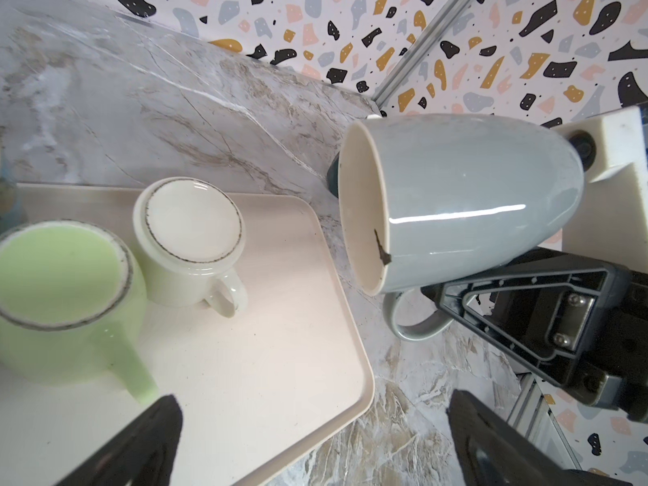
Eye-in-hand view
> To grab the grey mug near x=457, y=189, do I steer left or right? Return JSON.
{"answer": "right"}
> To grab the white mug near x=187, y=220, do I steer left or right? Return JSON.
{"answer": "left"}
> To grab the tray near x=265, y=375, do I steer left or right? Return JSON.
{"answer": "left"}
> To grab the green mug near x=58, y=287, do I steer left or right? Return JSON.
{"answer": "left"}
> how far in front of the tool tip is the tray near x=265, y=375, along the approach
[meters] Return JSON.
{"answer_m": 0.130}
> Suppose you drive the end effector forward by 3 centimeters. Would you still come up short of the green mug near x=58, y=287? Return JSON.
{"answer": true}
